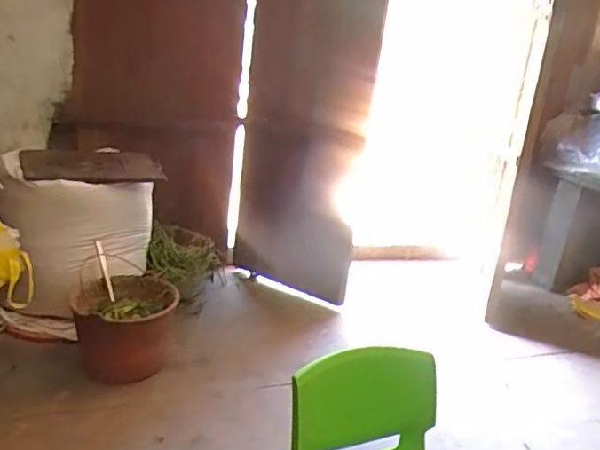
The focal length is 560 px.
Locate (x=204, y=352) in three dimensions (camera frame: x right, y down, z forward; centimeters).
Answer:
(-31.3, 41.9, 183.9)

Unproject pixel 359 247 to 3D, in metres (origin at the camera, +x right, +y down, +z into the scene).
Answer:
(0.307, 0.114, 2.900)

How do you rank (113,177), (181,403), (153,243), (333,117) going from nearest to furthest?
1. (181,403)
2. (113,177)
3. (153,243)
4. (333,117)

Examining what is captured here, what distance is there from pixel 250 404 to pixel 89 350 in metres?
0.492

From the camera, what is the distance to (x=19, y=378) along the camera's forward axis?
1.695 metres

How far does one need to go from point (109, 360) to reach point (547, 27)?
2029 mm

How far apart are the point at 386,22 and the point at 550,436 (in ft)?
5.092

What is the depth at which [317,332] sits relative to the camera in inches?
83.62

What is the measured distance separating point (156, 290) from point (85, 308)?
0.232 metres

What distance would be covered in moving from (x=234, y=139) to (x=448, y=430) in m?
1.450

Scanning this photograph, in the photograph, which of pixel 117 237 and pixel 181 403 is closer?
pixel 181 403

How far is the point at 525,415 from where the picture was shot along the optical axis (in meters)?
1.774

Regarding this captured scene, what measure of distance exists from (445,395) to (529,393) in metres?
0.334

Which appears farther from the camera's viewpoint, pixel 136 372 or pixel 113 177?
pixel 113 177

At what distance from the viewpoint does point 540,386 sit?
199.4 centimetres

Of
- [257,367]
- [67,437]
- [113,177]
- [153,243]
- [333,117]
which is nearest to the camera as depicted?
[67,437]

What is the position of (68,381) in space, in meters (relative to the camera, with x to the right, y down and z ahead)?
(-0.693, 0.468, 1.670)

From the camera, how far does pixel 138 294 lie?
187.2 cm

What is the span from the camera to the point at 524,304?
264.4 centimetres

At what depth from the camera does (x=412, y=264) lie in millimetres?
2921

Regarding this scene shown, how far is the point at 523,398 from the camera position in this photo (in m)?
1.868

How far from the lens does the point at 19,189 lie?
1.801 metres
